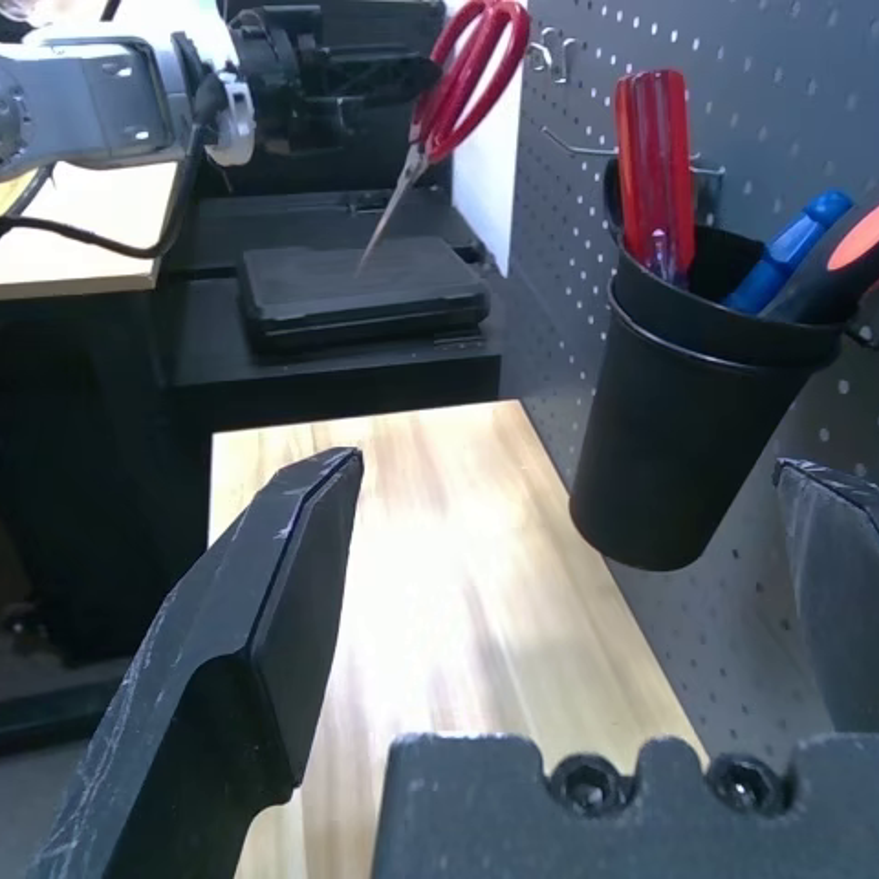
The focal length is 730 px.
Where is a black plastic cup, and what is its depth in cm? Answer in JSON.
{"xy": [698, 376], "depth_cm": 23.0}
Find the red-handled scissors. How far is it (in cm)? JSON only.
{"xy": [442, 123], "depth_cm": 35.5}
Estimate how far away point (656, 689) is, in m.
0.482
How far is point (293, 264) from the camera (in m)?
1.102
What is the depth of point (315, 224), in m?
1.420
